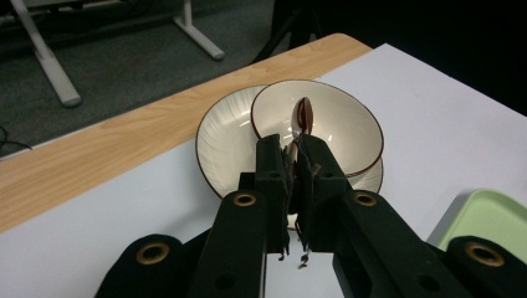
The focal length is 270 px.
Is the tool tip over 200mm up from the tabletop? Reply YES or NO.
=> NO
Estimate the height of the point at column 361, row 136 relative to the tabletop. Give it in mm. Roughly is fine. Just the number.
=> 58
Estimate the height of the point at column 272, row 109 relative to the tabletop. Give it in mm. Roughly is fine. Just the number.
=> 58
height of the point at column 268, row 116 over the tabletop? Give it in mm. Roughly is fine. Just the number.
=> 56
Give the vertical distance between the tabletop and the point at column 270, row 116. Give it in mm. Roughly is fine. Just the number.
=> 55
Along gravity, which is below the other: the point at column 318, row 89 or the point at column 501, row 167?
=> point at column 501, row 167
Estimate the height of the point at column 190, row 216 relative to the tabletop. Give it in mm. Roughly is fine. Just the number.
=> 0
